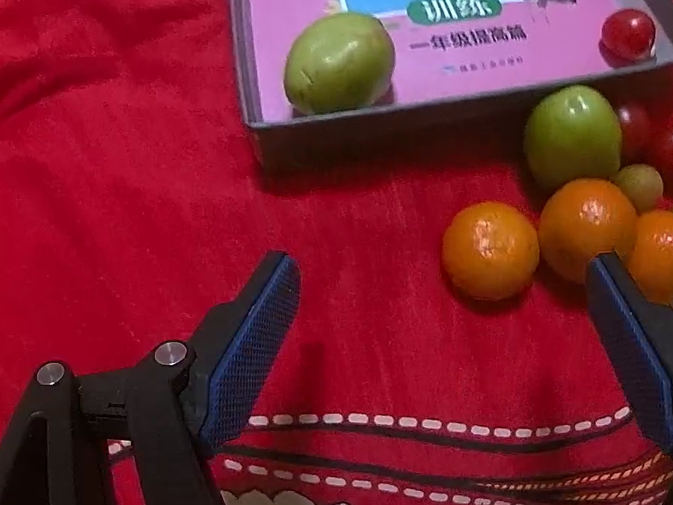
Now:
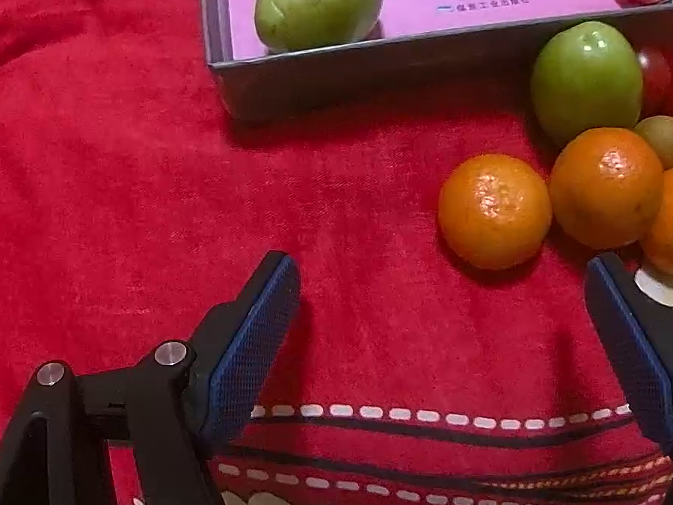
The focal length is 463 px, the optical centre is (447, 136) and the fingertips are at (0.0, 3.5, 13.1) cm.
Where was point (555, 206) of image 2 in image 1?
[543, 247]
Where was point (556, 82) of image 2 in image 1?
[545, 139]
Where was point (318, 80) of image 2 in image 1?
[341, 138]
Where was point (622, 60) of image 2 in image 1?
[603, 120]
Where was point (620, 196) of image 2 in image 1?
[597, 239]
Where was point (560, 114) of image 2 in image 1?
[549, 166]
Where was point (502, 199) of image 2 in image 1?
[496, 241]
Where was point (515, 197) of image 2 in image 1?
[507, 239]
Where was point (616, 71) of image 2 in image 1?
[597, 129]
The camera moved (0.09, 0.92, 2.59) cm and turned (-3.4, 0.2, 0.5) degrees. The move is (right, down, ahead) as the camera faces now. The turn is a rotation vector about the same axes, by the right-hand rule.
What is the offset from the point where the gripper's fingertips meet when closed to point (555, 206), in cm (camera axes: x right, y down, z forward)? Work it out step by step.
In image 1: (543, 247)
Lens distortion: small
Without the rotation = (543, 247) rotated by (3.4, -0.2, -0.5) degrees = (541, 217)
Parallax in x = 541 − 555 = -14 px
Pixels from centre = 541 − 447 = 94 px
Depth = (focal length × move right − pixels from centre × move ahead) / parallax = (463 × 0.09 − 94 × 2.59) / (-14) = (41.67 − 243.46) / (-14) = -201.79 / (-14) = 14.4 cm
Right of the camera = (x − centre x) × depth / focal length = (555 − 447) × 14.4 / 463 = 3.4 cm
Down from the camera = (y − centre y) × depth / focal length = (206 − 136) × 14.4 / 463 = 2.2 cm
Offset = (right, down, depth) − fingertips = (3.4, 2.2, 14.4) − (0.0, 3.5, 13.1) = (3.4, -1.3, 1.3) cm
Would the fingertips close on that exact spot? no
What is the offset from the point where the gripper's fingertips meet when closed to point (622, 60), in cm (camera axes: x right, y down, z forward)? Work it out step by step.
In image 1: (603, 120)
Lens distortion: too large to triangulate
Estimated depth ≈ 15.1 cm
Right of the camera ≈ 6.1 cm
Down from the camera ≈ -2.6 cm
Offset = (right, down, depth) − fingertips = (6.1, -2.6, 15.1) − (0.0, 3.5, 13.1) = (6.1, -6.1, 2.0) cm
Would the fingertips close on that exact spot? no
